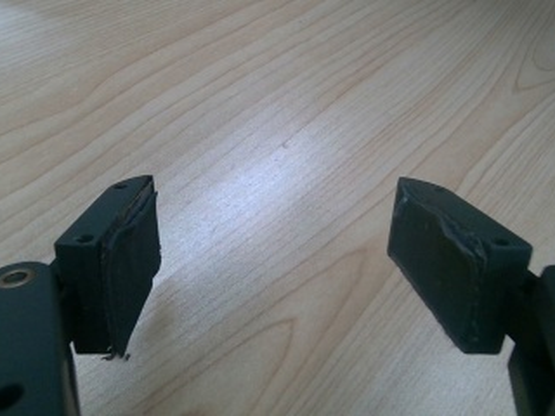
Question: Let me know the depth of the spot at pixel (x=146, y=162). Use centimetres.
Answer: It's about 14.4 cm away.

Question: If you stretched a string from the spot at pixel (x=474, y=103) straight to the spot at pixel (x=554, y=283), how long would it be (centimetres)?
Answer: approx 15.3 cm

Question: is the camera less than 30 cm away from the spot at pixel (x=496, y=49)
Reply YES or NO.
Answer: YES

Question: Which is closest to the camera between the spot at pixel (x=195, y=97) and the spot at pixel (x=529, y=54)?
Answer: It's the spot at pixel (x=195, y=97).

